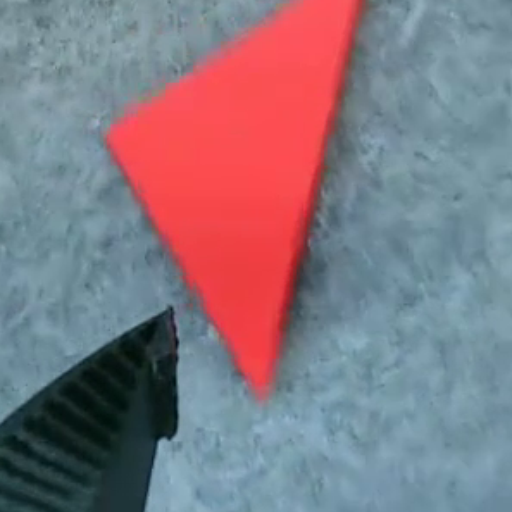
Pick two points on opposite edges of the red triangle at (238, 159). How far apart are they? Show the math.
Actual size ≈ 4.7 cm
Endpoints: (110, 128), (320, 179)
Size in the image = sqrt((320 - 110)^2 + (179 - 128)^2) = 216 px
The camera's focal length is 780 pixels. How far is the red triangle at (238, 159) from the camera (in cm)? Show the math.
Distance = focal length * actual size / size in the image = 780 * 4.7 / 216 = 17.0 cm
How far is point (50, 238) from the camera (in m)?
0.187
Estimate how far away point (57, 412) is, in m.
0.104
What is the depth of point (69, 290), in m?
0.188
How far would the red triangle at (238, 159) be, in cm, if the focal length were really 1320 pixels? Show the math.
Distance = focal length * actual size / size in the image = 1320 * 4.7 / 216 = 28.7 cm
